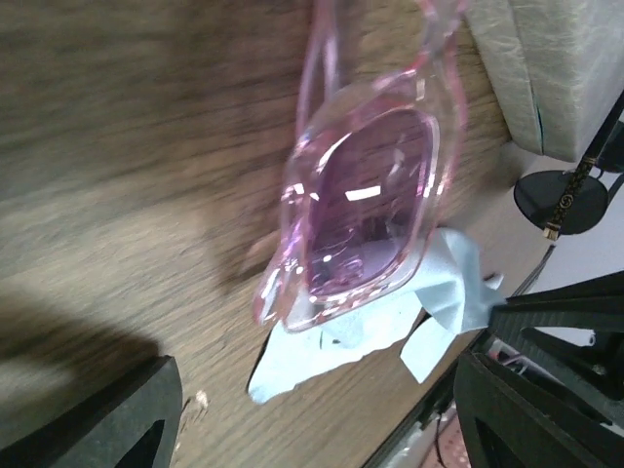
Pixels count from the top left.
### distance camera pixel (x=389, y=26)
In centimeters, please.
The camera is 9.8cm from pixel (x=389, y=26).

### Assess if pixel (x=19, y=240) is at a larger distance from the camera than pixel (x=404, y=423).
No.

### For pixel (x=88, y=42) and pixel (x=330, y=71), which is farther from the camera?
It's pixel (x=330, y=71).

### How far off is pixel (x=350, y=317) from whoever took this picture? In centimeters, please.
Estimated at 15.6cm.

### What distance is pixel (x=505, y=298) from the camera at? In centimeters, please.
The camera is 20.1cm from pixel (x=505, y=298).

